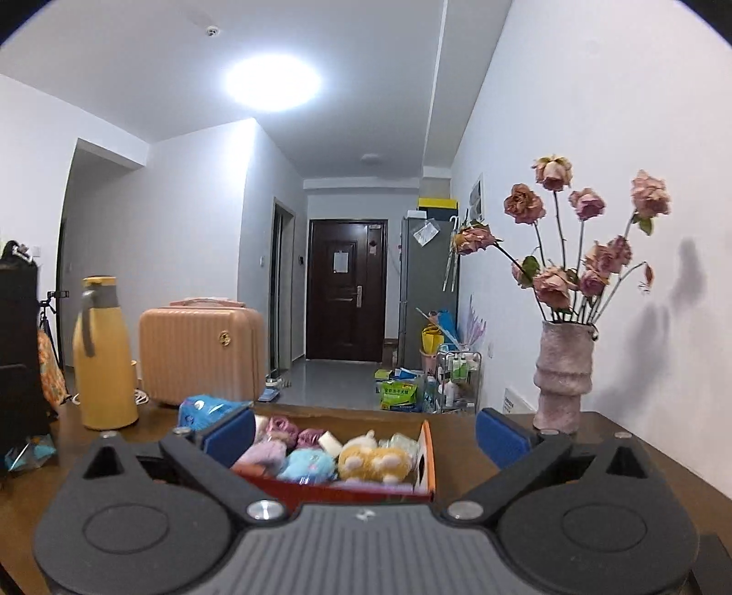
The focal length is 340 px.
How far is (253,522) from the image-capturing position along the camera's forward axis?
5.2 cm

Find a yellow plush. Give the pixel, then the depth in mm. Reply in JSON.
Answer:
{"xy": [373, 462], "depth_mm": 440}

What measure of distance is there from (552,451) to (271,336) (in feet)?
13.114

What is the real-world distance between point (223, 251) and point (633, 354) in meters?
2.996

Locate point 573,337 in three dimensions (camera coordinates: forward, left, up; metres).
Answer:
(0.590, -0.411, -0.012)

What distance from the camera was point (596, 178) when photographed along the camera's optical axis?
0.739 meters

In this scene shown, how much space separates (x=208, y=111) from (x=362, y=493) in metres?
3.408

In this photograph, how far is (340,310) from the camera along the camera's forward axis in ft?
16.376

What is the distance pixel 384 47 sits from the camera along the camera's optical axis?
5.635ft

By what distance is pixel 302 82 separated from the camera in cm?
216.4

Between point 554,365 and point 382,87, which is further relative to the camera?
point 382,87

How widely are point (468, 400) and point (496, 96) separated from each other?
197.3 cm

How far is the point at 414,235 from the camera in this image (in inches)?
123.50

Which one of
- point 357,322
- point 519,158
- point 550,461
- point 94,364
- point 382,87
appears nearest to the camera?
point 550,461

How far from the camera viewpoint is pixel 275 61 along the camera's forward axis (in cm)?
184.5

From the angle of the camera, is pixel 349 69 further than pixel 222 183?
No

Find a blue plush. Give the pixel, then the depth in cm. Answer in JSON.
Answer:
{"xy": [307, 465], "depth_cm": 44.8}

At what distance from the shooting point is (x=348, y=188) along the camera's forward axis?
4.673m

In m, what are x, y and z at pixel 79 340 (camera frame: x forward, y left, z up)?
(0.490, 0.566, -0.019)
